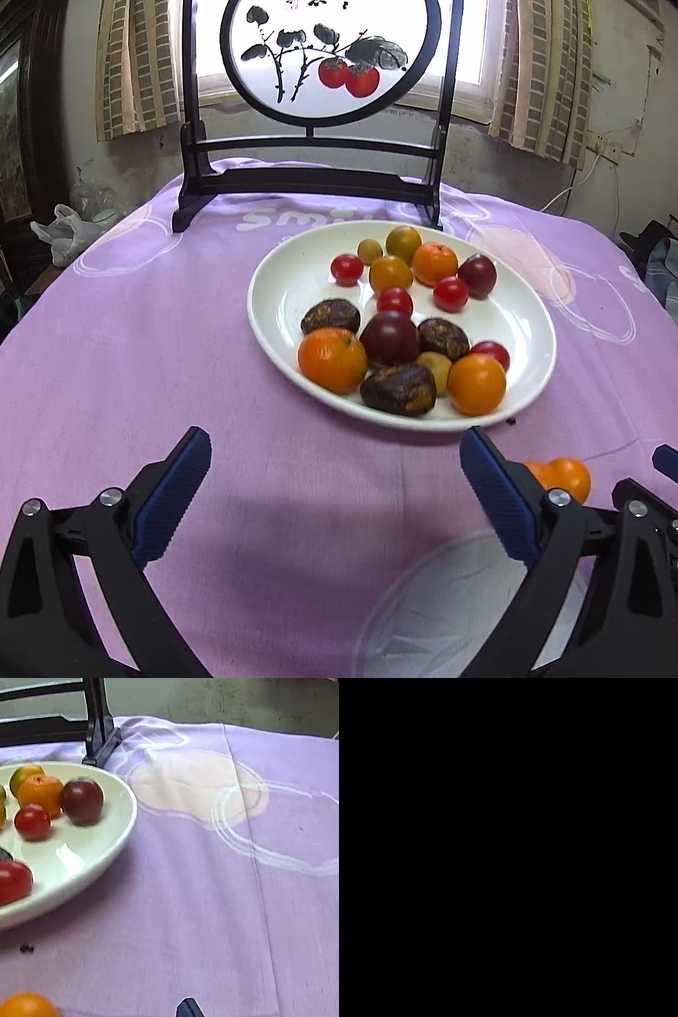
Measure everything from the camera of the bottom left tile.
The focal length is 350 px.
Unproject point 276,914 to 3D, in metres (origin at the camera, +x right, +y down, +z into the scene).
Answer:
(0.073, 0.041, 0.227)

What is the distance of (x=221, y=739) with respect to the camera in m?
0.475

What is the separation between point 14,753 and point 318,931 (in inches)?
17.63

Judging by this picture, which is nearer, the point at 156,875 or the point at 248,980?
the point at 248,980

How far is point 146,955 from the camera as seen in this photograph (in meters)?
0.197

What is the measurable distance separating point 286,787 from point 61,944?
28.8 cm

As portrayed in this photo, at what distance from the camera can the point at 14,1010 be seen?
132 millimetres

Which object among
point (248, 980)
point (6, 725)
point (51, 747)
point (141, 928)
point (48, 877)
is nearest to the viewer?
point (248, 980)

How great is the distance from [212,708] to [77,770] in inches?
30.35

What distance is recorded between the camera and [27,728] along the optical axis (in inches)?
17.29

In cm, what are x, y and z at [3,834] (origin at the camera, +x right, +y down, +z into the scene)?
(-14.5, -1.5, 29.0)

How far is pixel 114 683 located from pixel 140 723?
0.538 m

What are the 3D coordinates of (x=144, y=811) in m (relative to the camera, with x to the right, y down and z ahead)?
(-0.022, -0.034, 0.331)

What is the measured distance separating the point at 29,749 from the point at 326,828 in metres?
0.405

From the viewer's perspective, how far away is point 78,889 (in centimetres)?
20.5

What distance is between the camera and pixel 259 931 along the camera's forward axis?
0.215m

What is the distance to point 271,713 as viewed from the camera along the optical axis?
98.1 cm

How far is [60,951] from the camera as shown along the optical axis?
19.5 cm

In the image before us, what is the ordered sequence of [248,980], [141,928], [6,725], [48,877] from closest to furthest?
[248,980]
[141,928]
[48,877]
[6,725]

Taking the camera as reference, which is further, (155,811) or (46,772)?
(46,772)

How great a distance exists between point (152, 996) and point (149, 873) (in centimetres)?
10.2

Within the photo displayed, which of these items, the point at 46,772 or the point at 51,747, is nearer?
the point at 46,772

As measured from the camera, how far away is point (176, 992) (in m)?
0.178
